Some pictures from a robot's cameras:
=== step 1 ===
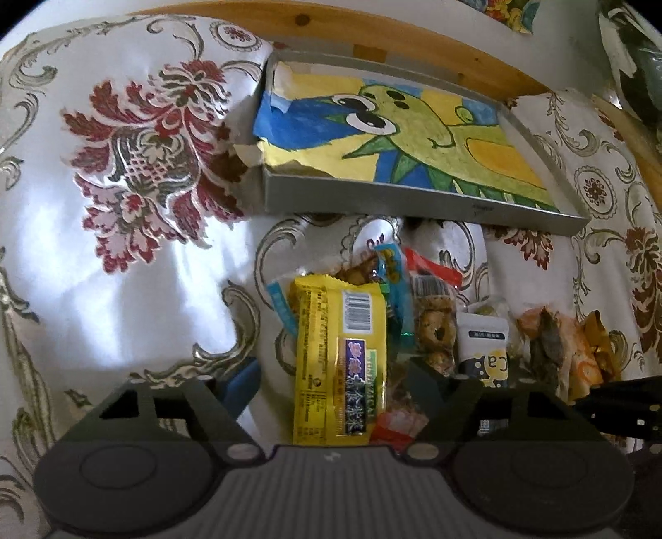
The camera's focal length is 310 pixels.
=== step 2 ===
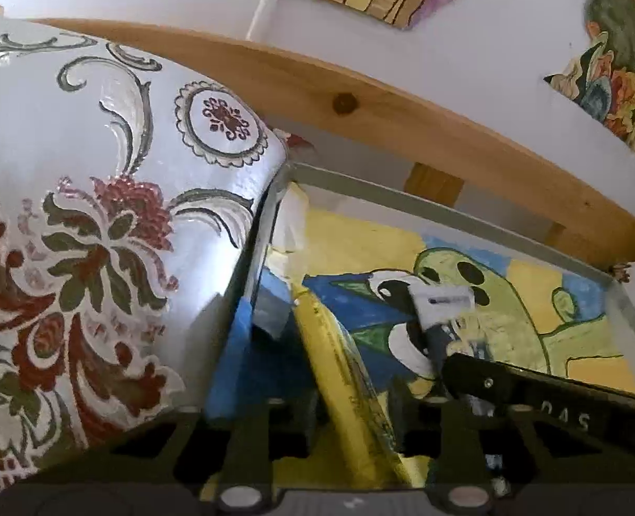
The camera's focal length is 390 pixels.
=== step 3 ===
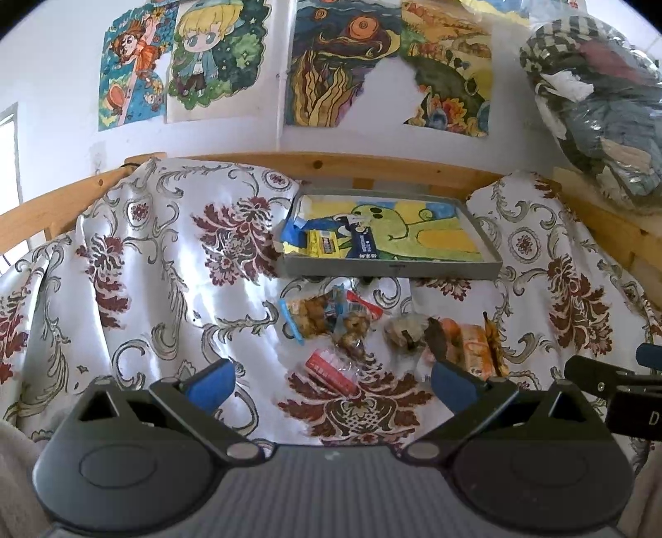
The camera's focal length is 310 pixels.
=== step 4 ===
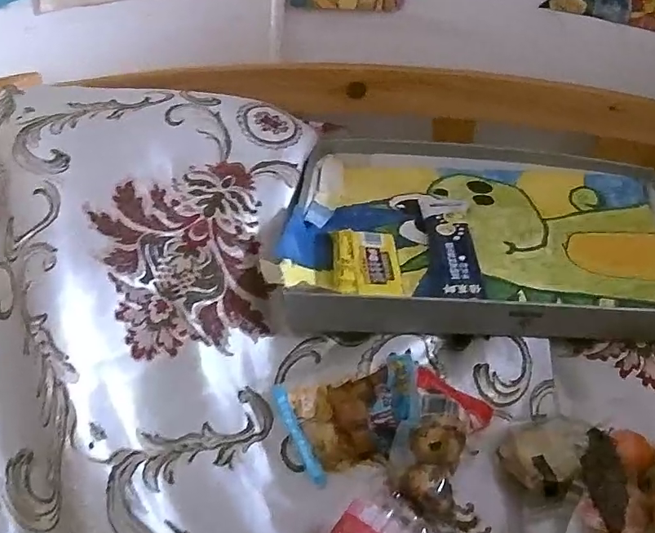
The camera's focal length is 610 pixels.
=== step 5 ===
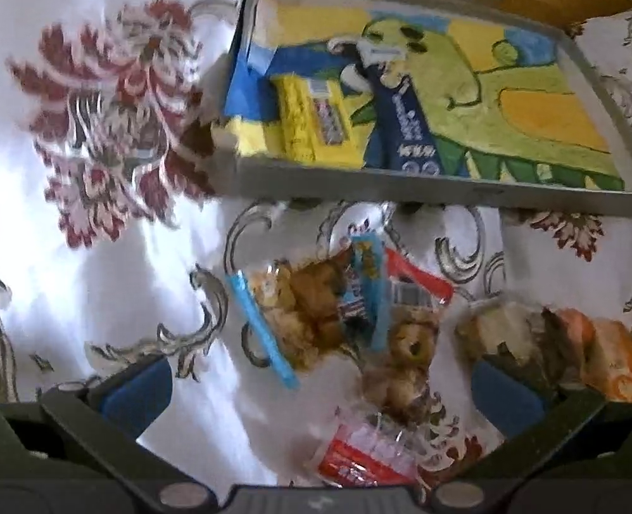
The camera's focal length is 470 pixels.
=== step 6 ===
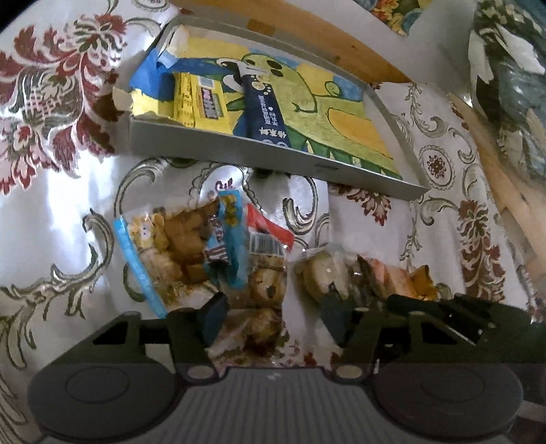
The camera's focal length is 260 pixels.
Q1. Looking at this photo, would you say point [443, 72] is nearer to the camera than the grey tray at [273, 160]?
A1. no

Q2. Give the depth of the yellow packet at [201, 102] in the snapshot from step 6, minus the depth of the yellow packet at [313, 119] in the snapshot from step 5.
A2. -5.0 inches

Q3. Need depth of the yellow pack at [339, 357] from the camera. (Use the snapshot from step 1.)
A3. approximately 6.4 inches

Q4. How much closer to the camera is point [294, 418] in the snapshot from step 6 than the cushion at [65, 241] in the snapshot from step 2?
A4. 3.3 inches

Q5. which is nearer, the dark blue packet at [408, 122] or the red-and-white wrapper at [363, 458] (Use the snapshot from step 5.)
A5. the red-and-white wrapper

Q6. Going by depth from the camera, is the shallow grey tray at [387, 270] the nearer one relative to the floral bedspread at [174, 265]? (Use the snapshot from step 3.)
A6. no

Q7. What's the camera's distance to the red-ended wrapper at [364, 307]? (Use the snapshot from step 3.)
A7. approximately 15.9 inches

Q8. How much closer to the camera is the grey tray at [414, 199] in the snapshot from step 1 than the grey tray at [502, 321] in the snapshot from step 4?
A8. 7.9 inches

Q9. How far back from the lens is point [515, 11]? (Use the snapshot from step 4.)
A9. approximately 25.7 inches

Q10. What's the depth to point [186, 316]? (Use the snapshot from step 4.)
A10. approximately 16.2 inches

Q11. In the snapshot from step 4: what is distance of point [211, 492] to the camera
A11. approximately 12.4 inches

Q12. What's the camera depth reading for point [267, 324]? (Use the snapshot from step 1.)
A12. approximately 7.4 inches

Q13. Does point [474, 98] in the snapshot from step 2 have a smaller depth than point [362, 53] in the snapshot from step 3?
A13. yes

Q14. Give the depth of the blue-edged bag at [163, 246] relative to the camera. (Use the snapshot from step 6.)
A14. approximately 6.2 inches

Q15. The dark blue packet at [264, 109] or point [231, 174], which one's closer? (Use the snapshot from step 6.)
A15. point [231, 174]

